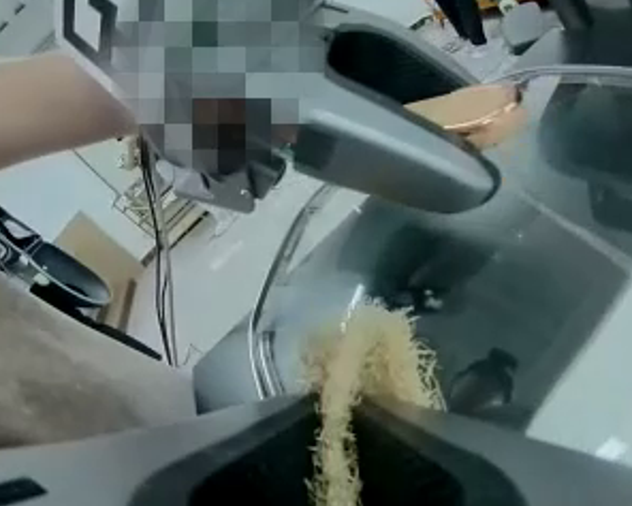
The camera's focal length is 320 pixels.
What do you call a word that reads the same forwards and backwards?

It is called a palindrome.

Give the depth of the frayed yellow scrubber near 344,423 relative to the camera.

3.8 in

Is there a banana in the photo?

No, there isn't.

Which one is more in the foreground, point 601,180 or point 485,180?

point 485,180

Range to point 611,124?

5.5 in

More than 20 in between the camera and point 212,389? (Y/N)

N

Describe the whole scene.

In the foreground, dark grey jaws hold a shaggy, pale yellow, fibrous item over a shiny, see-through surface with a metal rim. Another grey gripper-like device with a bare arm beside it is at the top, partly hidden by pixelation. Behind them are a pale floor, hanging cables and various items at the edges.

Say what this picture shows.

A gripper's grey jaws hold a frayed, pale yellow, stringy item over a smooth, shiny, see-through surface with a metal rim.

